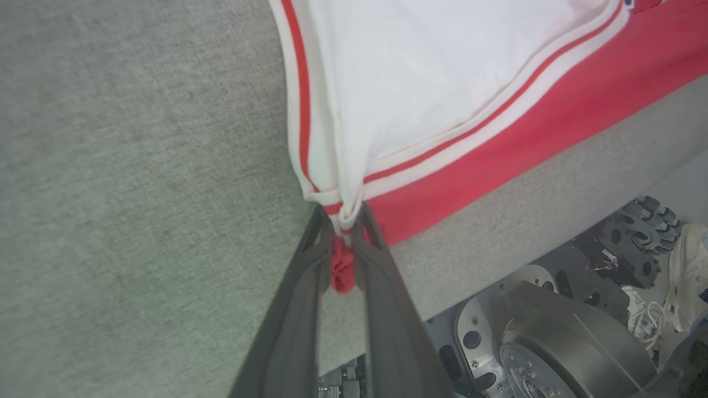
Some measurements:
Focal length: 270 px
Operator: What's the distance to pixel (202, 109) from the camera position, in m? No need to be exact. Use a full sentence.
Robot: In this image, the depth of pixel (202, 109) is roughly 0.10 m.
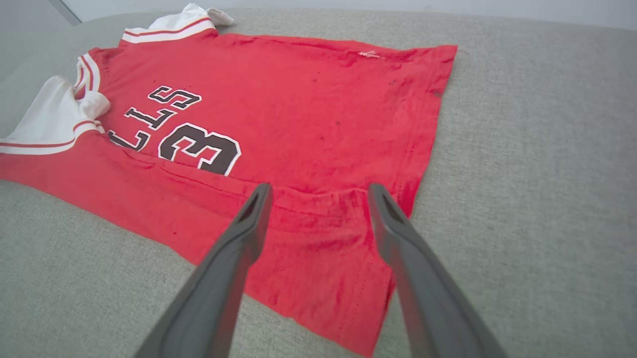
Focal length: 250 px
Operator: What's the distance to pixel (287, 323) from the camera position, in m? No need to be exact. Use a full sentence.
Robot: In this image, the depth of pixel (287, 323) is roughly 0.14 m.
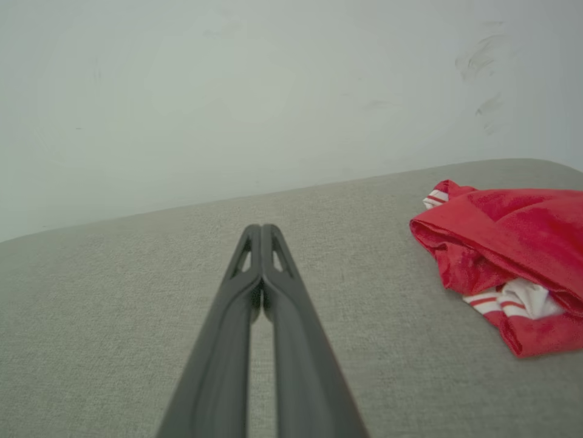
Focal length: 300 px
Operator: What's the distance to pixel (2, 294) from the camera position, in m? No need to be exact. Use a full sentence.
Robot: In this image, the depth of pixel (2, 294) is roughly 0.35 m.
